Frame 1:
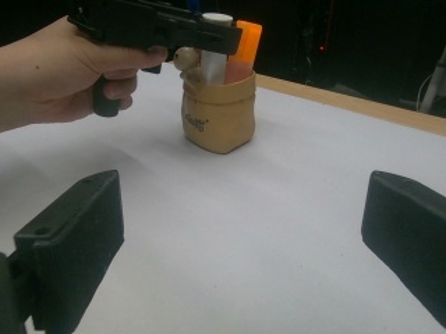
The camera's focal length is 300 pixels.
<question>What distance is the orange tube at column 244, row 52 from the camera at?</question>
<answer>Somewhere near 28 cm.</answer>
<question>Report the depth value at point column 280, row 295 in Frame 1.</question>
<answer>Looks like 19 cm.</answer>
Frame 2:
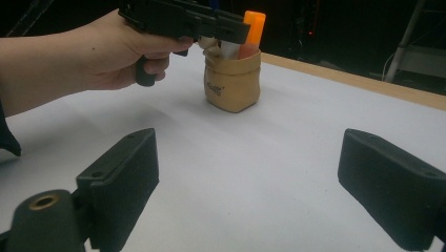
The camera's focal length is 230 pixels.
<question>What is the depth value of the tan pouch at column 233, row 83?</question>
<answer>About 30 cm from the camera.</answer>
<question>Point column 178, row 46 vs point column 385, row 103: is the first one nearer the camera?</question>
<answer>Yes</answer>
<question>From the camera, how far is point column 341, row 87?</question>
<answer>Point column 341, row 87 sits about 37 cm away.</answer>
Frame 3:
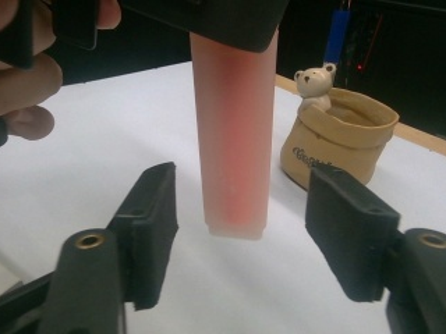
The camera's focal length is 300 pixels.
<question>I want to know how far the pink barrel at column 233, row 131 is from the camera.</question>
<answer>It's about 9 cm away.</answer>
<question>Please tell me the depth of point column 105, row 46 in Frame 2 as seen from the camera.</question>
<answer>22 cm from the camera.</answer>
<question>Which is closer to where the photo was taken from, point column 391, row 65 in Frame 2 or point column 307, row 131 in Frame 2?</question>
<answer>Point column 307, row 131 in Frame 2, by the look of it.</answer>
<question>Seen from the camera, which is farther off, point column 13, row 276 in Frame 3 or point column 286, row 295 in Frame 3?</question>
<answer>Point column 286, row 295 in Frame 3, I'd say.</answer>
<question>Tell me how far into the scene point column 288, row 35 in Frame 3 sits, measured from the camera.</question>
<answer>Close to 142 cm.</answer>
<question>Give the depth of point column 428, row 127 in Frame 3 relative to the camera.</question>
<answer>The camera is 159 cm from point column 428, row 127 in Frame 3.</answer>
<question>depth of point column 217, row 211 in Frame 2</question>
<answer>20 cm.</answer>
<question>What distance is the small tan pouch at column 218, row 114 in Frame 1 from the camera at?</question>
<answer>I'd say 30 cm.</answer>
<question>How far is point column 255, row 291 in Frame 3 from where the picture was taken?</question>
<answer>It's roughly 19 cm from the lens.</answer>
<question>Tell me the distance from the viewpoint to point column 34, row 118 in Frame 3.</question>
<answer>About 14 cm from the camera.</answer>
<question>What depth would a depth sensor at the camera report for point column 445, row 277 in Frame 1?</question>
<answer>Maybe 7 cm.</answer>
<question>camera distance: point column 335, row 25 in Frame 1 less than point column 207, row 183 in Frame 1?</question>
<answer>No</answer>
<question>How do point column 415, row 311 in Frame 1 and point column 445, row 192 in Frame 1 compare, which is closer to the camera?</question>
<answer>It looks like point column 415, row 311 in Frame 1 is nearer.</answer>
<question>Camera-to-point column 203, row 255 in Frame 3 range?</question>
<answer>Roughly 21 cm.</answer>
